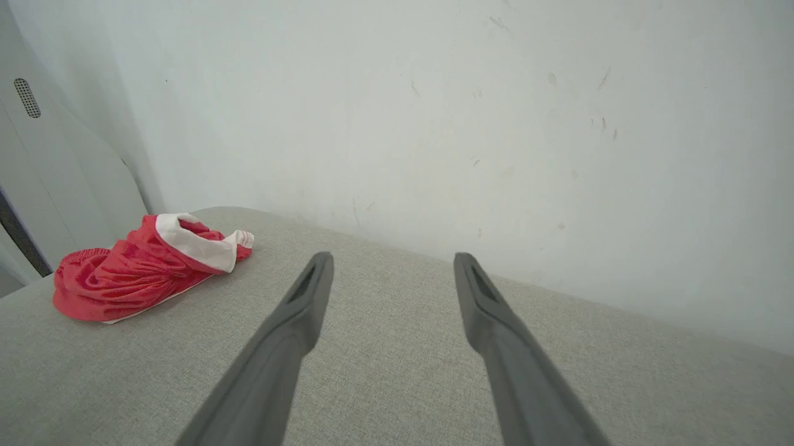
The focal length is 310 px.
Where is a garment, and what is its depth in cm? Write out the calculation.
Position in the image: (136, 270)
Edges: (135, 230), (167, 300)
Apparent span = sqrt((167 - 135)^2 + (300 - 230)^2) = 77 px
True span ≈ 8.5 cm
Depth = focal length * true span / apparent span = 310 * 8.5 / 77 = 34.2 cm
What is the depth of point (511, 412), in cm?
6.2
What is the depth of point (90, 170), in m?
0.824
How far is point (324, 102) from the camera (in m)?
0.574
